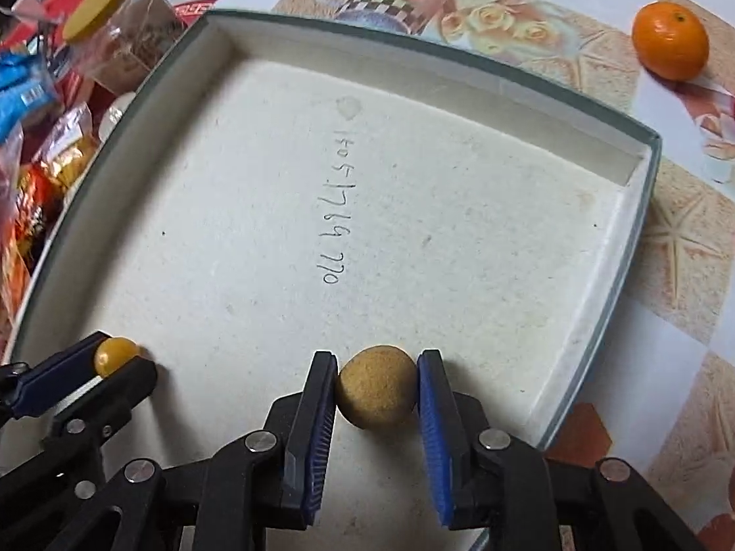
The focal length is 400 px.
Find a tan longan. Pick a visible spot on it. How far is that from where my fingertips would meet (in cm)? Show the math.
Where the fingertips would meet: at (377, 374), depth: about 12.9 cm
Tan longan: at (377, 386), depth: about 10.8 cm
Forward = object depth - fingertip depth = 10.8 - 12.9 = -2.1 cm
Right of the fingertips: about 0.0 cm
Down from the fingertips: about -0.3 cm
Straight-line distance = sqrt(forward^2 + right^2 + down^2) = sqrt((-2.1)^2 + 0.0^2 + (-0.3)^2) = 2.1 cm
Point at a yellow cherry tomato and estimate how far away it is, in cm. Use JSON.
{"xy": [115, 352], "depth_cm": 14.1}
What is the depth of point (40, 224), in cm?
34.4
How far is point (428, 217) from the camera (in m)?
0.143
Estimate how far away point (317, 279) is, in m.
0.146
